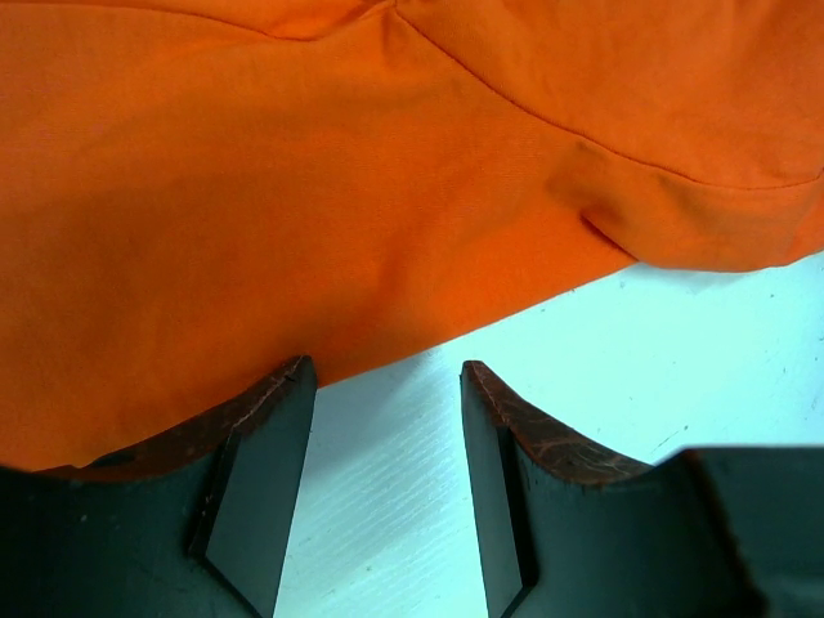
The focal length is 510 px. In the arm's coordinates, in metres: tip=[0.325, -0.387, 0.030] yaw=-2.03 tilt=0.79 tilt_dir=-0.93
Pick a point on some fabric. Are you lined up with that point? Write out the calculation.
Fabric: at (247, 183)
Spot straight below the gripper: (375, 364)
Error right in the image ≈ -0.034 m
Error up in the image ≈ 0.053 m
Image right, in the arm's axes = (cos(yaw), sin(yaw)) = (cos(-2.03), sin(-2.03)) = (-0.443, -0.896)
Image up, in the arm's axes = (-sin(yaw), cos(yaw)) = (0.896, -0.443)
Move = error right × image right + error up × image up = -0.034 × (-0.443, -0.896) + 0.053 × (0.896, -0.443) = (0.063, 0.007) m
Goal = tip + move = (0.325, -0.387) + (0.063, 0.007) = (0.388, -0.380) m
Distance to move = √(0.063² + 0.007²) = 0.063 m
Lined up (within 0.02 m)? 0.063 ≥ 0.02, so no
